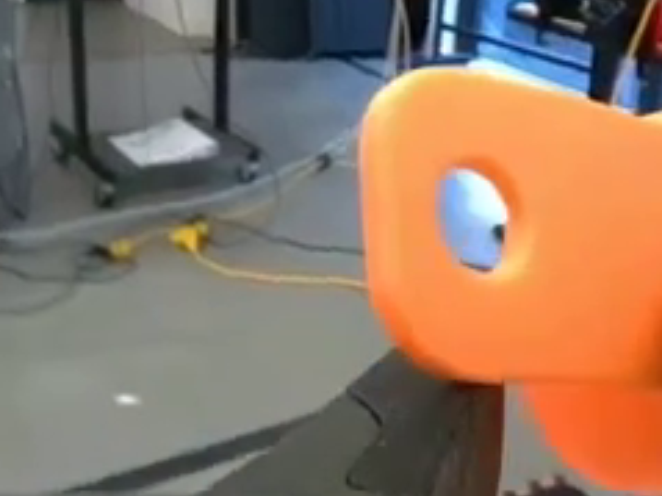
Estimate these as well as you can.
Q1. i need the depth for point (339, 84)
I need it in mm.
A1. 4813

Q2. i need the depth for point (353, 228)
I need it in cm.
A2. 309.8

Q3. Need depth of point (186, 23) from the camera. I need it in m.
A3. 4.354

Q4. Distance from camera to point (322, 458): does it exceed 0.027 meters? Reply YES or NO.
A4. YES

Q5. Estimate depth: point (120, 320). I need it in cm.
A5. 251.3

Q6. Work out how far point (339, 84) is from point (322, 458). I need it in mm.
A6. 4829

